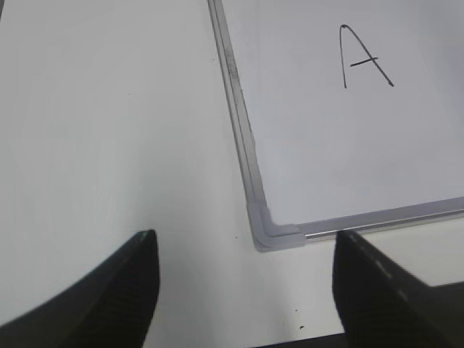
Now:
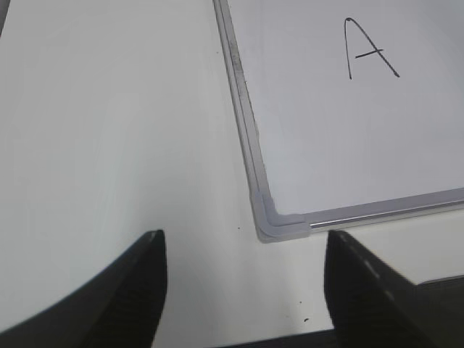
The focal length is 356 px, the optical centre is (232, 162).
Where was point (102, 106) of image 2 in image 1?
[100, 115]
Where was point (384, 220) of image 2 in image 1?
[376, 230]
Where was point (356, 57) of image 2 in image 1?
[351, 65]
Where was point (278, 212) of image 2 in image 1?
[274, 223]
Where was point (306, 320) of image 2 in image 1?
[301, 327]
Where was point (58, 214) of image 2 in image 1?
[60, 225]
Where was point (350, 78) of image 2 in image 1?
[345, 87]
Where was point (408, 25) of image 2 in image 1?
[402, 32]
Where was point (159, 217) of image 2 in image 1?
[159, 227]
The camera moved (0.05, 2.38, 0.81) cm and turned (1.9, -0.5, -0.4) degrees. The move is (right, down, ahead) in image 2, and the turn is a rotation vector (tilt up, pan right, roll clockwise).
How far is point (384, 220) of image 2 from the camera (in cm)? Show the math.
Match in image 1: (376, 230)
Lens distortion: small
With the camera's turn undone = (376, 230) rotated by (-1.9, 0.5, 0.4) degrees = (380, 244)
Parallax in y = 244 - 220 = 24 px
Pixels from centre = 244 - 162 = 82 px
Depth = (focal length · move down - pixels from centre · move ahead) / parallax = (356 · 2.38 - 82 · 0.81) / 24 = (847.28 - 66.42) / 24 = 780.86 / 24 = 32.5 cm
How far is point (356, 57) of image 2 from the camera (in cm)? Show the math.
Match in image 1: (351, 65)
Lens distortion: small
With the camera's turn undone = (351, 65) rotated by (-1.9, 0.5, 0.4) degrees = (354, 78)
Parallax in y = 78 - 57 = 21 px
Pixels from centre = 78 - 162 = -84 px
Depth = (focal length · move down - pixels from centre · move ahead) / parallax = (356 · 2.38 - (-84) · 0.81) / 21 = (847.28 - (-68.04)) / 21 = 915.32 / 21 = 43.6 cm
